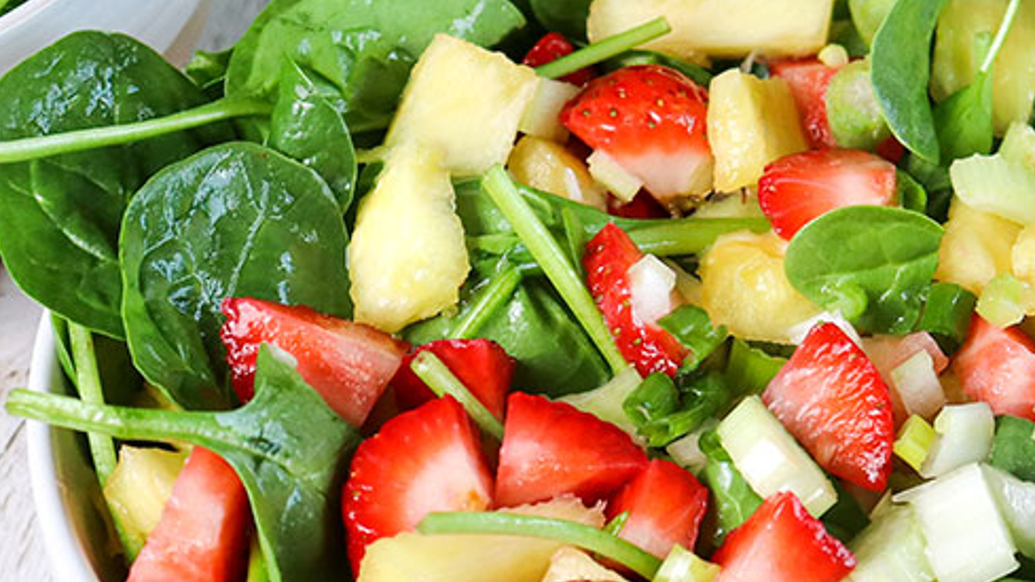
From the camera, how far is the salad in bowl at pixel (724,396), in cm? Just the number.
48.1
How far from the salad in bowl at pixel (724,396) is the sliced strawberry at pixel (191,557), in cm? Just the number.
8.2
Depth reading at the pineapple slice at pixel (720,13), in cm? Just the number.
52.0
